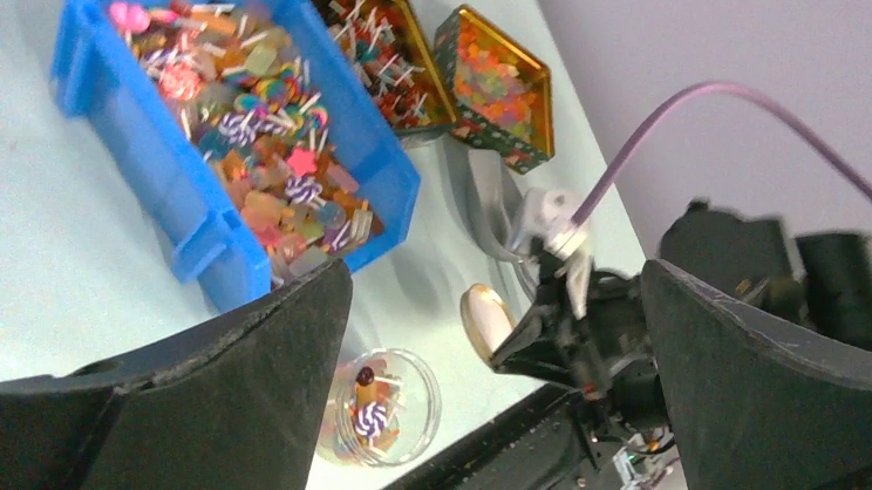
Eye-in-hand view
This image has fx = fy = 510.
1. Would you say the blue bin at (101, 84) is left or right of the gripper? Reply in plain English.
Compared with the jaws, the blue bin at (101, 84) is off to the left.
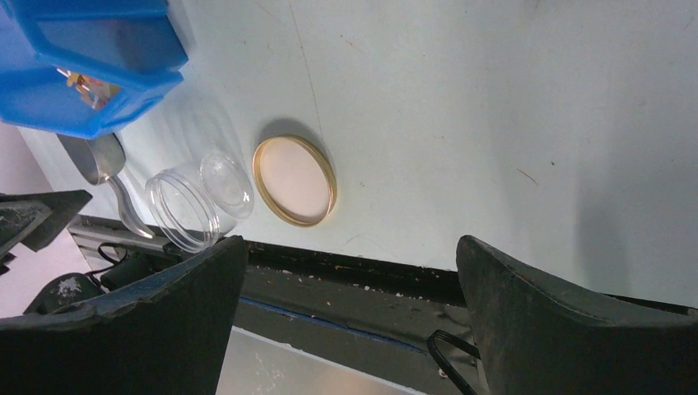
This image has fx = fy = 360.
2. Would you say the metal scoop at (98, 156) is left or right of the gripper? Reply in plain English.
Compared with the jaws, the metal scoop at (98, 156) is off to the left.
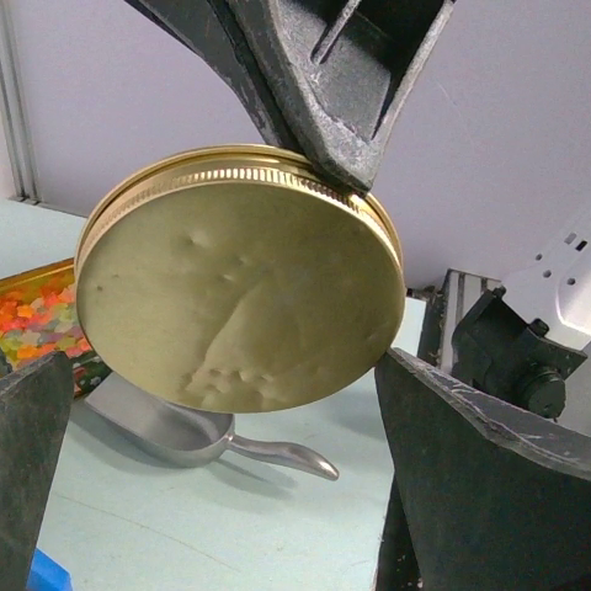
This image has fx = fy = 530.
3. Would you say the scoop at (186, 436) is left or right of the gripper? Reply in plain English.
Compared with the jaws, the scoop at (186, 436) is off to the left.
